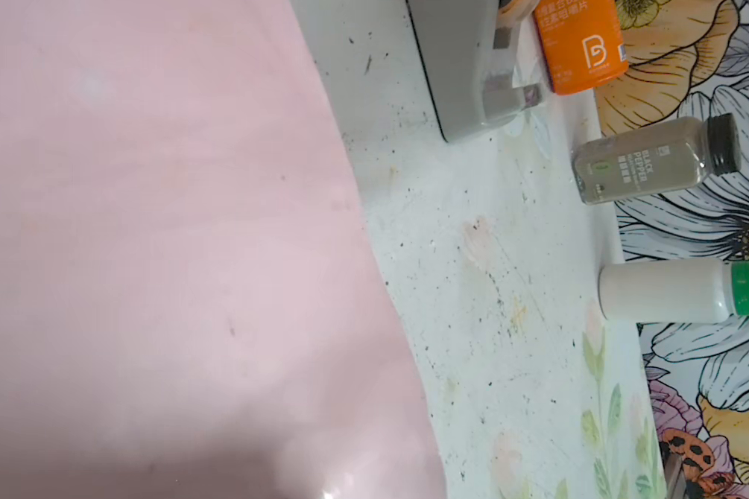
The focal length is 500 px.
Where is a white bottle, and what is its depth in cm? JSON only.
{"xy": [668, 291], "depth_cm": 41.8}
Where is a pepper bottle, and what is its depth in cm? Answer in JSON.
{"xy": [652, 163], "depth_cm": 39.8}
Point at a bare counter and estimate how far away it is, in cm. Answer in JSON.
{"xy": [482, 296], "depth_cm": 31.0}
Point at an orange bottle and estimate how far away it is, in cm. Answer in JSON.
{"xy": [579, 10], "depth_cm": 37.3}
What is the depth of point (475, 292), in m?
0.304
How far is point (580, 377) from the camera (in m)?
0.408
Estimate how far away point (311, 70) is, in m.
0.111
